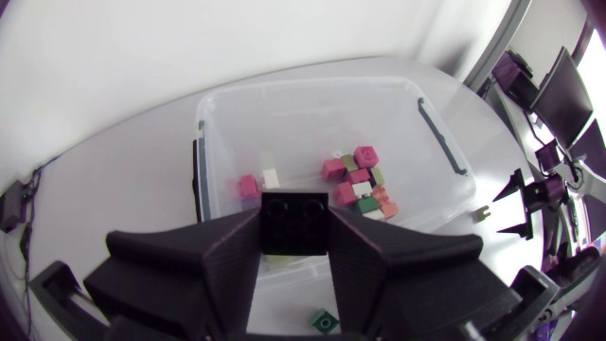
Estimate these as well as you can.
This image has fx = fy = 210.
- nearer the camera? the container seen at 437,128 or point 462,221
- The container seen at 437,128.
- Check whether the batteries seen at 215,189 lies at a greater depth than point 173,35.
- Not in frame.
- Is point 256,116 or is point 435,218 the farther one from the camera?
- Point 256,116.
